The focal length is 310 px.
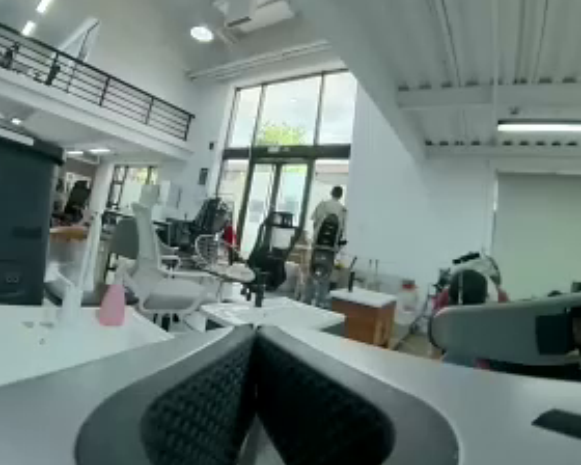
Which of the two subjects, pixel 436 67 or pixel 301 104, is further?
pixel 301 104

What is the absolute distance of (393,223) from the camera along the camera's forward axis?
4.967 metres

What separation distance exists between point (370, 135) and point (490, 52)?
2985 millimetres

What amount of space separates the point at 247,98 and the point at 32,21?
496.3 cm

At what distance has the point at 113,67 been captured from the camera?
17.594 feet

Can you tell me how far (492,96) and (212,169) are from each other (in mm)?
5736

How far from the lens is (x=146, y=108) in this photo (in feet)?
20.781

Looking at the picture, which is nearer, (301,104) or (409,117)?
(409,117)

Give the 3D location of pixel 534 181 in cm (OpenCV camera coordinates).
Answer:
(381.0, -65.1, 427.4)

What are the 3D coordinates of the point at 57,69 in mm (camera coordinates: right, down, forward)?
(-4593, -3104, 4602)

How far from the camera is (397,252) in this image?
16.068 ft

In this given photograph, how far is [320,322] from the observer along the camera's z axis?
1.665m

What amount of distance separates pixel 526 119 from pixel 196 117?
6.910m

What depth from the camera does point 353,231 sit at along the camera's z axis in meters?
5.206

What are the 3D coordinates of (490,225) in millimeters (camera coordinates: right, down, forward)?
(2981, -29, 4363)

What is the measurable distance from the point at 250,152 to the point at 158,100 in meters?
2.539

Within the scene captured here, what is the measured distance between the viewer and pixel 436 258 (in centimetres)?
467.8

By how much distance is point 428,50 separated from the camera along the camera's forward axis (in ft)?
8.179

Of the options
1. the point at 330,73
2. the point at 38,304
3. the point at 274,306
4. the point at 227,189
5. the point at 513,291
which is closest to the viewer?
the point at 38,304

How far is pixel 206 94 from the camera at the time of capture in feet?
23.736

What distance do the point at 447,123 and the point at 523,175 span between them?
1.657m

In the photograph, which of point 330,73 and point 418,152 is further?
point 330,73

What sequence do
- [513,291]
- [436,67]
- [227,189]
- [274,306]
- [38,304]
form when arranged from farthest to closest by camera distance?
[227,189], [513,291], [436,67], [274,306], [38,304]
